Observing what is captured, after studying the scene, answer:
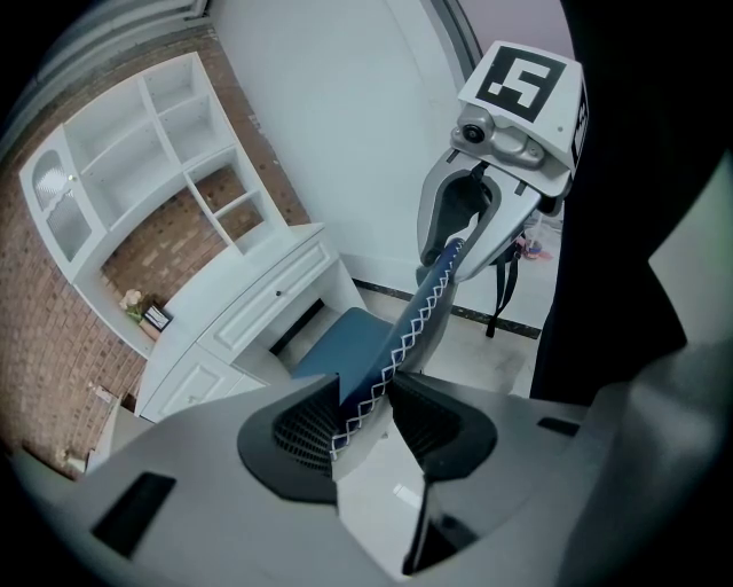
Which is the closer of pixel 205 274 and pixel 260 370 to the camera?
pixel 260 370

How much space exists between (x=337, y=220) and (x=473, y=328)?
108.7 cm

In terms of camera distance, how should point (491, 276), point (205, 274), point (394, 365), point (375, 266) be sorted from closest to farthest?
point (394, 365) < point (491, 276) < point (205, 274) < point (375, 266)

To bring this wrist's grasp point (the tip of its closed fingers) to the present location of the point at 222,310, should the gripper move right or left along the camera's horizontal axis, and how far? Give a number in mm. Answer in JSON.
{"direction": "left", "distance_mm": 451}

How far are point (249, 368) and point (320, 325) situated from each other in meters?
0.781

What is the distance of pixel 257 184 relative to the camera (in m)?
0.706

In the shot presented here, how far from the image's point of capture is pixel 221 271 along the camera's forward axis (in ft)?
2.540

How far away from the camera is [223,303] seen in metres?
0.463

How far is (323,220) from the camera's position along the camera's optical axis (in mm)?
1204

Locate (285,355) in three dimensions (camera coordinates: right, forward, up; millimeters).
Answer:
(-619, 1254, -514)

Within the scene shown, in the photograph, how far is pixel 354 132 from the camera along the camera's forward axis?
0.592 meters

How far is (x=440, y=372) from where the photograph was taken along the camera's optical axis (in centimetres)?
81.8

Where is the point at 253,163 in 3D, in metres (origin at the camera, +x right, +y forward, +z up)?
(-0.728, 0.870, 0.846)

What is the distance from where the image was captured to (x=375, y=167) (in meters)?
0.681

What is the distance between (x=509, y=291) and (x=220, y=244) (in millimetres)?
1586

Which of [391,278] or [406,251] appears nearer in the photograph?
[406,251]

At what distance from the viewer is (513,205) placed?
3.78 inches

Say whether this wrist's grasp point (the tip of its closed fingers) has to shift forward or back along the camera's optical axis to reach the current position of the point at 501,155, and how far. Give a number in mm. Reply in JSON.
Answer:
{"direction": "back", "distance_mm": 22}

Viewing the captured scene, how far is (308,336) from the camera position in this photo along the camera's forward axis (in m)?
1.324

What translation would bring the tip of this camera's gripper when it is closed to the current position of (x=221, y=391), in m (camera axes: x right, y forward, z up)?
(-0.530, 0.363, -0.315)

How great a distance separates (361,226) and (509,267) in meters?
0.809

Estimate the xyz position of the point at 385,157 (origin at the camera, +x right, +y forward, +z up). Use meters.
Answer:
(0.090, 0.614, 0.560)

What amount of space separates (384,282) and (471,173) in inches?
44.88

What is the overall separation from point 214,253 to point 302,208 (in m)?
0.715

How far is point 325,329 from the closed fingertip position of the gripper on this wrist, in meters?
1.275

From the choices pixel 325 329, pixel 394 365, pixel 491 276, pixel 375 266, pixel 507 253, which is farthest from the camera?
pixel 325 329

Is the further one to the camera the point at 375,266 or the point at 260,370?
the point at 375,266
